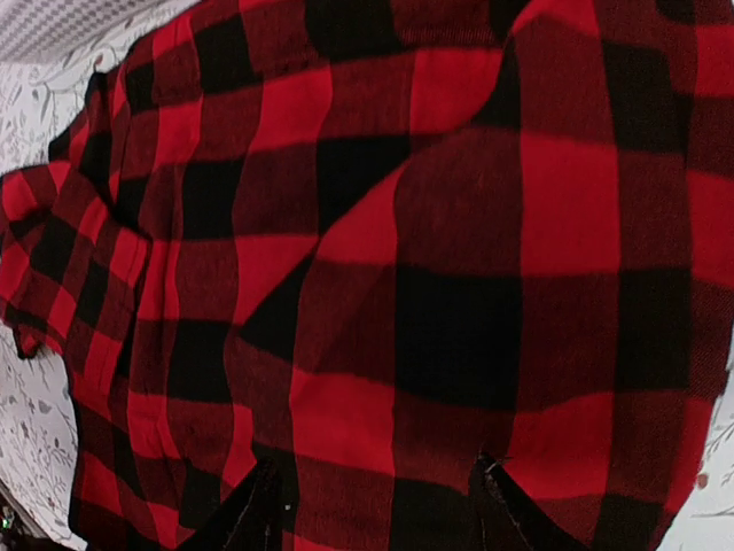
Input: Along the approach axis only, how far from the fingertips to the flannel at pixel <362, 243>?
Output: approximately 2.7 in
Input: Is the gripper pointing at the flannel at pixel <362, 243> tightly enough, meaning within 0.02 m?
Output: no
